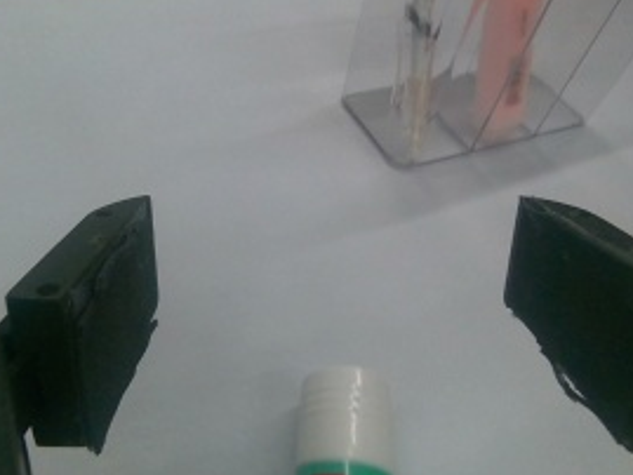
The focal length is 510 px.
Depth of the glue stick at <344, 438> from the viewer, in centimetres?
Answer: Approx. 13.3 cm.
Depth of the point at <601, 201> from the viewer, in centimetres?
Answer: Approx. 25.1 cm.
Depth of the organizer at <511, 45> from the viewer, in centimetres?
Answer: Approx. 20.5 cm.
